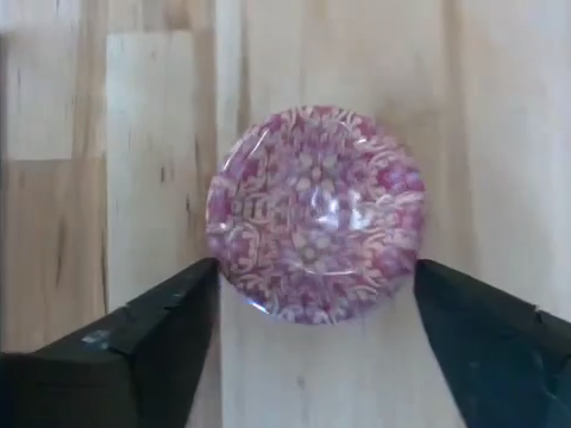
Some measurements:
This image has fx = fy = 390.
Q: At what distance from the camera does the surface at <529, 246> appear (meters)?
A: 0.133
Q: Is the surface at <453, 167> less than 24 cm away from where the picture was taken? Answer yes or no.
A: Yes.
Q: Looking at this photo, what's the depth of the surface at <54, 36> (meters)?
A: 0.138
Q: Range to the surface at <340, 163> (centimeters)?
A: 10.2
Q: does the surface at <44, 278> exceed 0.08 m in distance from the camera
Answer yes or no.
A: Yes.
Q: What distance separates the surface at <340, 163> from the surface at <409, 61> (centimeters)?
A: 6.0
